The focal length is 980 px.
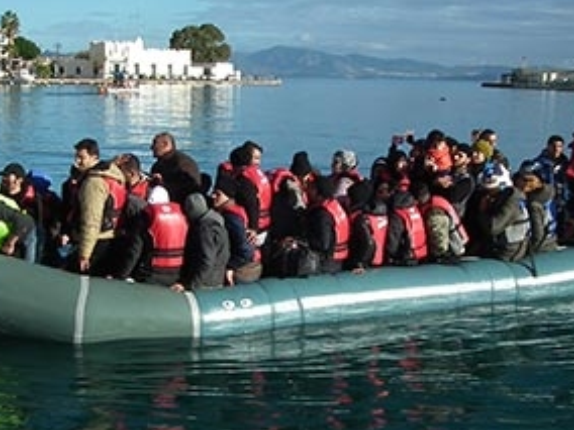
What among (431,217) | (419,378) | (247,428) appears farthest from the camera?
(431,217)

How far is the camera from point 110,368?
828 cm

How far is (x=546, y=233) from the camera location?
11.0 m

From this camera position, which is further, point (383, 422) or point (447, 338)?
point (447, 338)

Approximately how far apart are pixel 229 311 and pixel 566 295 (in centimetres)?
399

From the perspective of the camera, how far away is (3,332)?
877 cm

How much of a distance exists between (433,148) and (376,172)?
861mm

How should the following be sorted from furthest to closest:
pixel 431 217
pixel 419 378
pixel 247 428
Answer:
1. pixel 431 217
2. pixel 419 378
3. pixel 247 428

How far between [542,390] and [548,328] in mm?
1969

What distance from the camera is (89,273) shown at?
941cm

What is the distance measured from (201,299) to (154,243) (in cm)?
68

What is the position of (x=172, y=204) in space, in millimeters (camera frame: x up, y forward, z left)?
(92, 9062, 1063)

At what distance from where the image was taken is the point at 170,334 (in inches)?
348

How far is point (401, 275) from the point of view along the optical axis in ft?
32.8

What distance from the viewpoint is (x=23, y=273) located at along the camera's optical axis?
8732 millimetres

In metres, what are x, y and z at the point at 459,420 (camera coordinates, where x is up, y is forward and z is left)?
(-1.54, 7.30, -1.29)

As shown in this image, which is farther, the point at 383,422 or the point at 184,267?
the point at 184,267

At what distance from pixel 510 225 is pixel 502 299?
833mm

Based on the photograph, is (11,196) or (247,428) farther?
(11,196)

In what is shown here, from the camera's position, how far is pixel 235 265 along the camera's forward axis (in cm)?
953

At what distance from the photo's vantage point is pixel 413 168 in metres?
11.5

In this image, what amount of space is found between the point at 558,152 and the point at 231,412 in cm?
657

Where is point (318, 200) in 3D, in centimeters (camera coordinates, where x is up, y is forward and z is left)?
(14, 977, -31)
